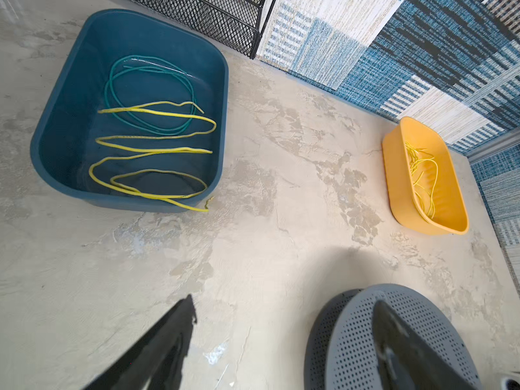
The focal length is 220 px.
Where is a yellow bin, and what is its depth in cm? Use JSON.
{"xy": [449, 209], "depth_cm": 48.9}
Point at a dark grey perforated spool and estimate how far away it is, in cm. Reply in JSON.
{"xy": [352, 359], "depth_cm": 23.9}
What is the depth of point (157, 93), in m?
0.34
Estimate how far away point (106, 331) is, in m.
0.21
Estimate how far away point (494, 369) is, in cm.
42.3
